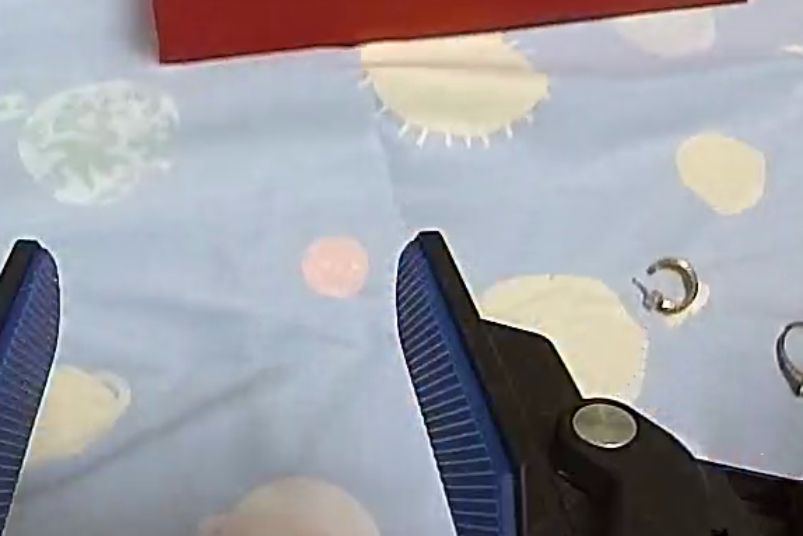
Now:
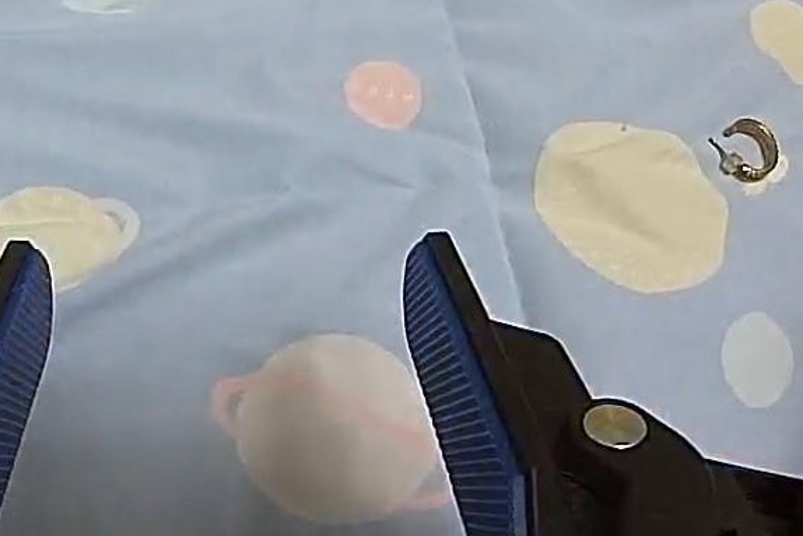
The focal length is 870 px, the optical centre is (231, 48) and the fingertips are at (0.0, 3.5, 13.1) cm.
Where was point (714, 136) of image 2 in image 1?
[637, 276]
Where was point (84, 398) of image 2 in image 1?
[88, 535]
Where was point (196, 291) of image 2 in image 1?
[179, 448]
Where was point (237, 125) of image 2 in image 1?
[208, 304]
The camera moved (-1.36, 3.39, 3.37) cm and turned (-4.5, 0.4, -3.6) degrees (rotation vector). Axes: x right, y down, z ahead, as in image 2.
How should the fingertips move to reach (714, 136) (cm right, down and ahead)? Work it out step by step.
Same point in image 1: (637, 276)
Lens distortion: too large to triangulate
Depth by eye ≈ 20.8 cm
Right of the camera ≈ 13.0 cm
Down from the camera ≈ 2.4 cm
From the fingertips = (right, down, depth) - fingertips = (13.0, 2.4, 20.8) - (0.0, 3.5, 13.1) = (13.0, -1.1, 7.7) cm
Is that point where the fingertips would close? no
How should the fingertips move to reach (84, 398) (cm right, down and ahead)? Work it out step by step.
Same point in image 1: (88, 535)
Lens distortion: too large to triangulate
Depth by eye ≈ 16.8 cm
Right of the camera ≈ -3.0 cm
Down from the camera ≈ 7.2 cm
From the fingertips = (right, down, depth) - fingertips = (-3.0, 7.2, 16.8) - (0.0, 3.5, 13.1) = (-3.0, 3.7, 3.7) cm
Is that point where the fingertips would close? no
